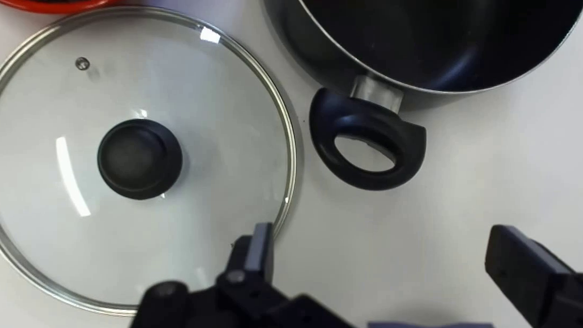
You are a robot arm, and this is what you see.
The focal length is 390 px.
Do you know how wide the pot handle at [369, 141] is? (Unit: mm) about 76 mm
